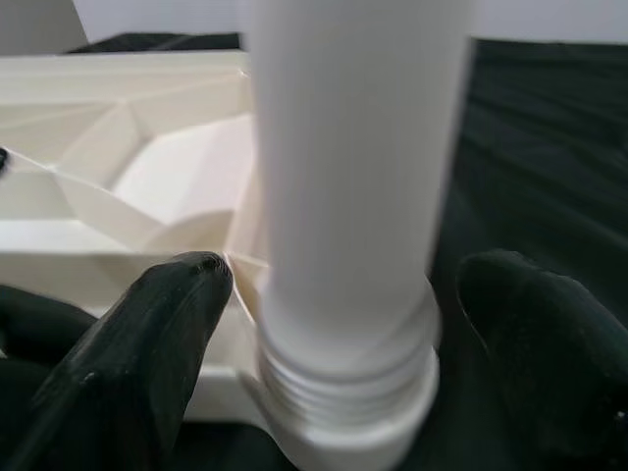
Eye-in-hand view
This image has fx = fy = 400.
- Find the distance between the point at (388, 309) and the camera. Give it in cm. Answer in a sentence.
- Seen from the camera, the point at (388, 309) lies at a depth of 9 cm.
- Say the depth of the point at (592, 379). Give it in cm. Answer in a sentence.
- The camera sees the point at (592, 379) at a depth of 6 cm.
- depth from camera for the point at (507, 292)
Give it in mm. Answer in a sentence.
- Looking through the camera, the point at (507, 292) is about 80 mm away.
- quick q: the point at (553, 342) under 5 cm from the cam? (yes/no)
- No.
